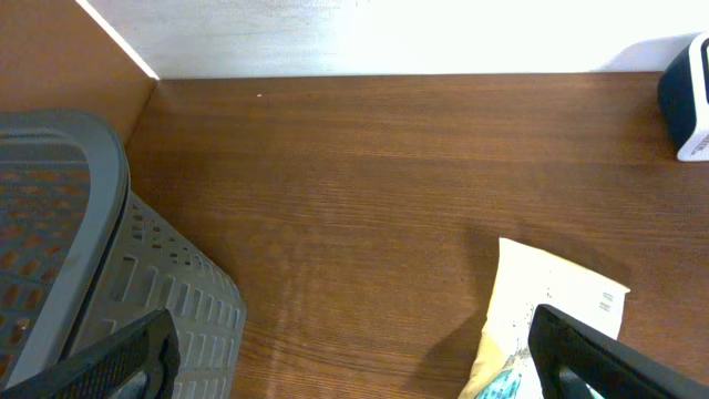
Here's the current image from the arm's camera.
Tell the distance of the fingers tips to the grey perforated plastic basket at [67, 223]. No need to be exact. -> About 38 cm straight-line.
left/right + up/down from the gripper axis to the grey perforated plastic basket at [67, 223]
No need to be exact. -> The gripper should go 28 cm to the left and 10 cm down.
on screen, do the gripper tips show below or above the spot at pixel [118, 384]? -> The gripper tips appear above the spot at pixel [118, 384] in the frame.
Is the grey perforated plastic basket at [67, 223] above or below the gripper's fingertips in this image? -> The grey perforated plastic basket at [67, 223] appears above the gripper's fingertips in the image.
